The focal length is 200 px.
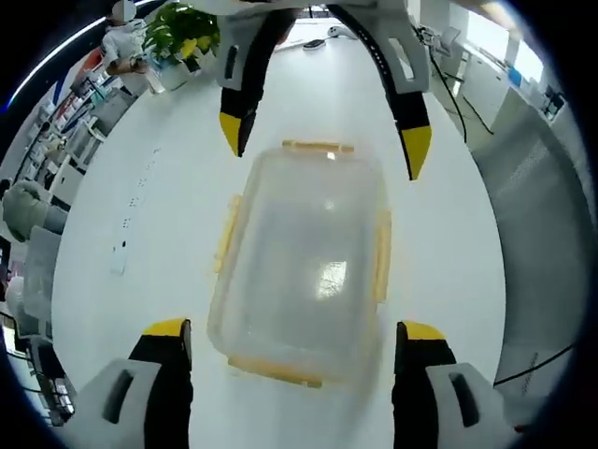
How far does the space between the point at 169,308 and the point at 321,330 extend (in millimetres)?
184

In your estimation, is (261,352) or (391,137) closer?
(261,352)

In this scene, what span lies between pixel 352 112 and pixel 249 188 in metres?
0.207

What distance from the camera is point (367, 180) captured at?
22.1 cm

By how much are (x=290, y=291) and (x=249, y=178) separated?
15.0 cm

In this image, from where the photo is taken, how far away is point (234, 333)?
178mm

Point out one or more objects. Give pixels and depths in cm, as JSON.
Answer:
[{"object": "food container", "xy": [301, 267], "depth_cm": 19.5}, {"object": "white table", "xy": [448, 271], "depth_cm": 16.8}, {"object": "yellow latches", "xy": [381, 257], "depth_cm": 18.7}]

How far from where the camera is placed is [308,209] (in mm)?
217

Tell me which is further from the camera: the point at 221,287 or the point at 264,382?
the point at 221,287

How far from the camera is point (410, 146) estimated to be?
0.327ft

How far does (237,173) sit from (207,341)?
0.700ft

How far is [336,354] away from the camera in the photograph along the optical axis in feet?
0.521

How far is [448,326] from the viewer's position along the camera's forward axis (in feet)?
0.480

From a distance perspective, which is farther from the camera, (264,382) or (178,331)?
(264,382)

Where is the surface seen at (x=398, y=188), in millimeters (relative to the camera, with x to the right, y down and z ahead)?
(122, -51, 212)

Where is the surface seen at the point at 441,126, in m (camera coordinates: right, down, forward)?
(0.258, -0.186, 0.245)

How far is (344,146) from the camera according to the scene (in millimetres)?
245

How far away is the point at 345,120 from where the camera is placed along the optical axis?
266 mm
